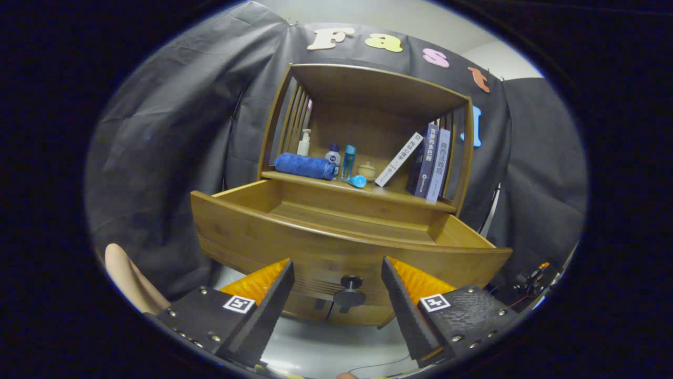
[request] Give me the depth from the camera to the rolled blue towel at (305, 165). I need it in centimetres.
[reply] 44.6
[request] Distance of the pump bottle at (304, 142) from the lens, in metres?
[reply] 0.614
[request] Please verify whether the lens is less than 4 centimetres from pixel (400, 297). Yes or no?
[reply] No.
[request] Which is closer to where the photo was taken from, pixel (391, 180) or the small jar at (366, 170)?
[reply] small jar at (366, 170)
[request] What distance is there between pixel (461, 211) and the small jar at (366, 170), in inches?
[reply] 25.0
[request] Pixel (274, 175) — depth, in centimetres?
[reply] 41.7
